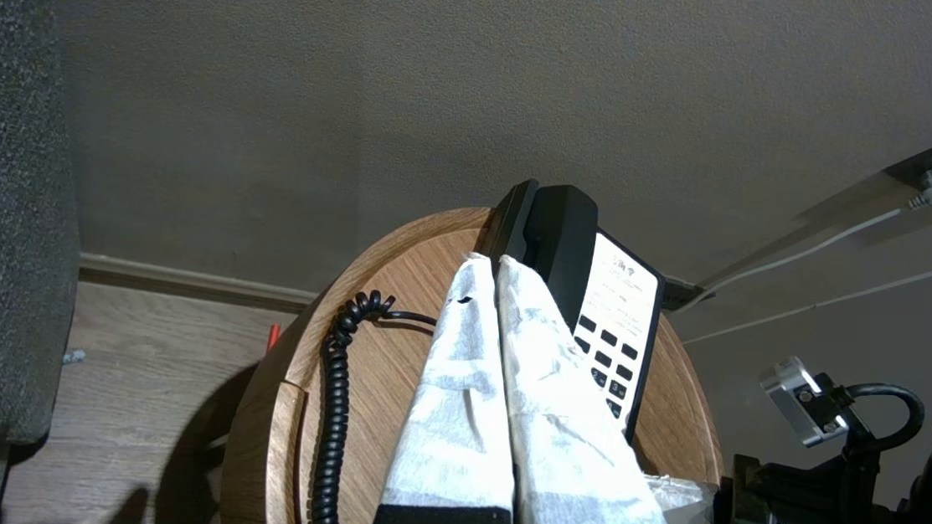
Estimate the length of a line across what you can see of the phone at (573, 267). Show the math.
Actual span ≈ 16.8 cm
Edges: (512, 189), (649, 363)
Span in the image = √((649 − 512)² + (363 − 189)²) = 221 px
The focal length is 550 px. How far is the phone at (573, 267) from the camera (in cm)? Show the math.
Distance = focal length × actual span / span in the image = 550 × 16.8 / 221 = 41.8 cm
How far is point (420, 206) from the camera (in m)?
0.630
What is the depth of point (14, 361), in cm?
38.6
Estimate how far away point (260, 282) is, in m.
0.847
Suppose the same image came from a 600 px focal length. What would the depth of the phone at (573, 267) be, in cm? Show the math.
Distance = focal length × actual span / span in the image = 600 × 16.8 / 221 = 45.6 cm
